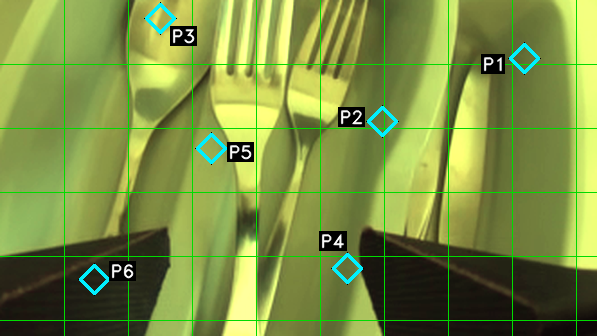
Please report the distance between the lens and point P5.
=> ~135 mm.
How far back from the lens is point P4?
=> ~142 mm.
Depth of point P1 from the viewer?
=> ~163 mm.
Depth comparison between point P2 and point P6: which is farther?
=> Point P2.
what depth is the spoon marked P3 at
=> ~145 mm.
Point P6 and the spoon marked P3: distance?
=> ~113 mm.
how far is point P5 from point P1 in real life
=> ~143 mm.
